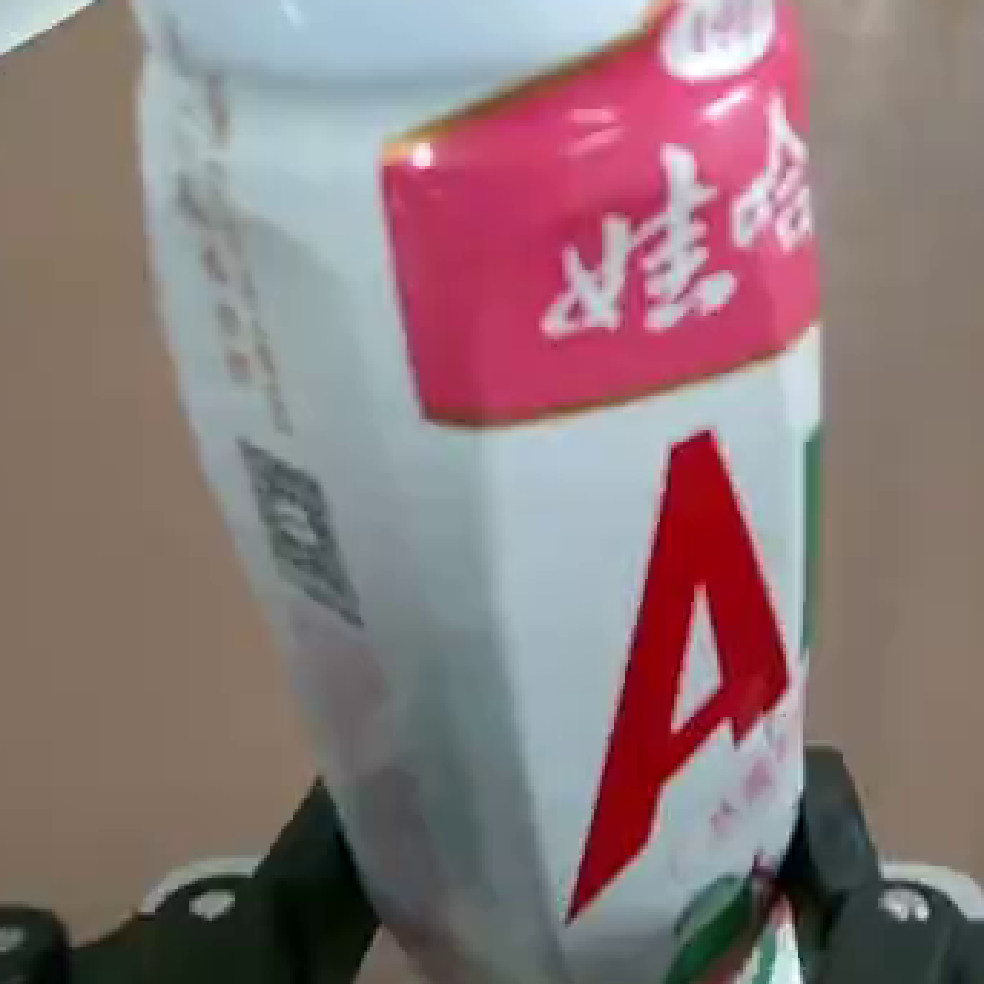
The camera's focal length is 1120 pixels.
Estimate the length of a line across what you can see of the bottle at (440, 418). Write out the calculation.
True size ≈ 4.8 cm
Opposite edges: (193, 428), (818, 404)
Size in the image = √((818 − 193)² + (428 − 404)²) = 625 px
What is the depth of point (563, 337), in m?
0.070
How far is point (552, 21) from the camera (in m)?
0.064
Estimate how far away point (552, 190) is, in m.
0.066
